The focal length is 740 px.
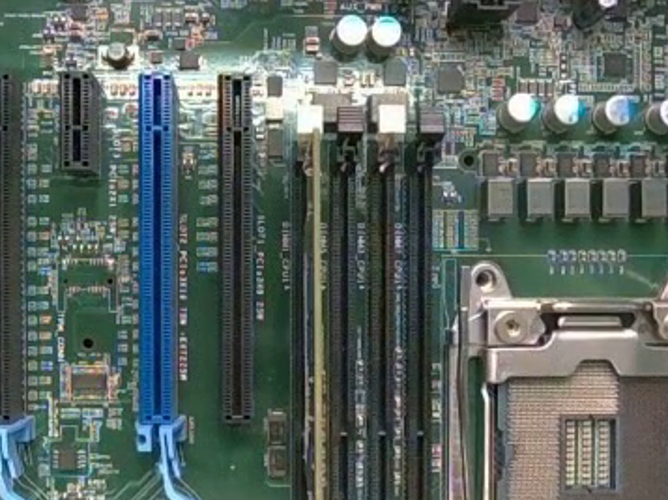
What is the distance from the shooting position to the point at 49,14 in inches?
7.68

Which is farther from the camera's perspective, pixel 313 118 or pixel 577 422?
pixel 577 422

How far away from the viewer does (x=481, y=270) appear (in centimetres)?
20.3

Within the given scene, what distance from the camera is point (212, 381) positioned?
0.639ft

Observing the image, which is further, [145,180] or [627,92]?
[627,92]

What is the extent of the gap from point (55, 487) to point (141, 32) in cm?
12.4

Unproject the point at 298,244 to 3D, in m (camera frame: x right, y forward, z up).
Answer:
(-0.010, 0.198, 0.001)

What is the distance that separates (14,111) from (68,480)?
0.325 ft

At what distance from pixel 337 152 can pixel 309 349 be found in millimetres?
52

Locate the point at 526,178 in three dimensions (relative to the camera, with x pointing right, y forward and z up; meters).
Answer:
(0.051, 0.204, 0.019)

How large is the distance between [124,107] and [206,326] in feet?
0.206

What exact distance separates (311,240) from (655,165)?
0.098m

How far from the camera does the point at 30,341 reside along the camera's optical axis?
190 millimetres

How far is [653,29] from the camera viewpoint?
0.702ft

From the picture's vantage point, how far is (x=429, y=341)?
0.200 metres

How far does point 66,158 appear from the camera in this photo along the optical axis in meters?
0.186

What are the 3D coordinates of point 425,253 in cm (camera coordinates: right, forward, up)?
(2.4, 20.1, -0.1)

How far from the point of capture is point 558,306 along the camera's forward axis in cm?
20.3

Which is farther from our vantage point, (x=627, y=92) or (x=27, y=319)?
(x=627, y=92)

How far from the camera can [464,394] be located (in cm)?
19.9

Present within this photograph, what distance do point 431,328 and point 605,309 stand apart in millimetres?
48
